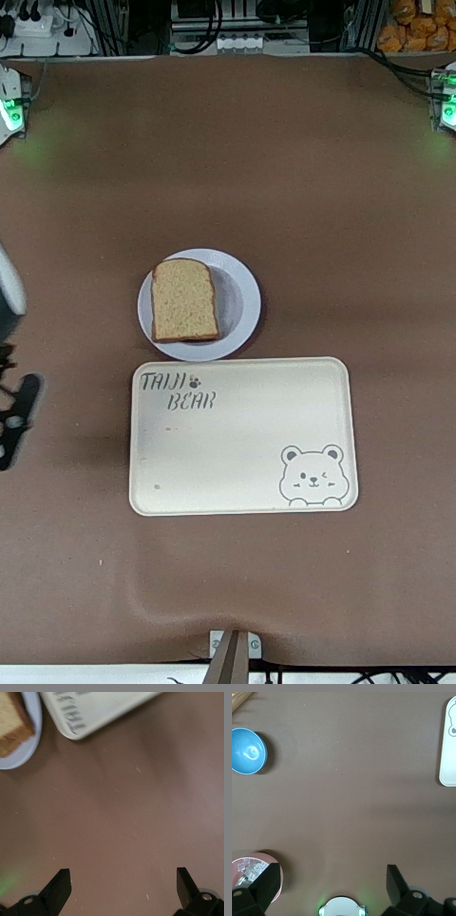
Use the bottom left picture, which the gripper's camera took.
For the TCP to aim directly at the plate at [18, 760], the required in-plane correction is 22.3 centimeters to the left and 12.5 centimeters up.
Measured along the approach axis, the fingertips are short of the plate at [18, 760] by 21.3 centimeters.
